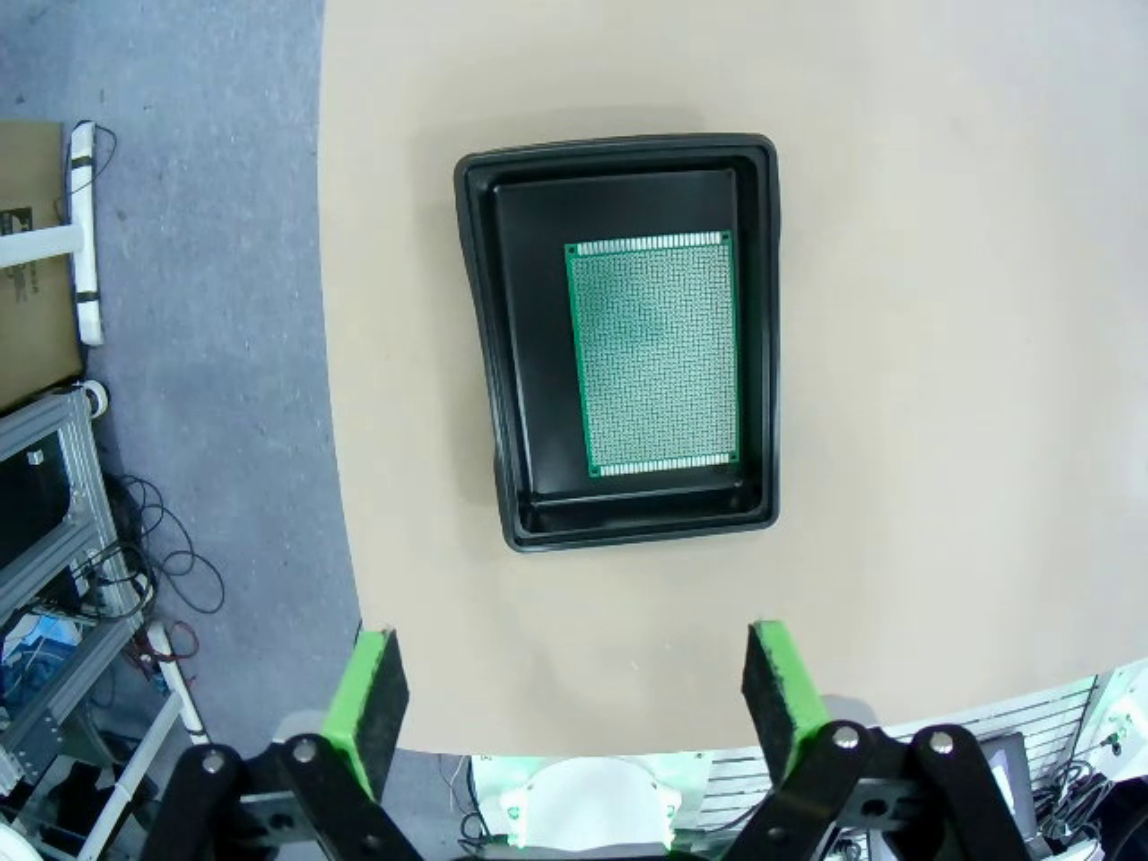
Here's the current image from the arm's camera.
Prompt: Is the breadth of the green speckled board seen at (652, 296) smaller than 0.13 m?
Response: Yep

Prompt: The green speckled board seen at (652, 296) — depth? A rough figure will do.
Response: 0.30 m

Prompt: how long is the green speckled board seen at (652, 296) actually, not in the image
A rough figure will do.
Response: 0.12 m

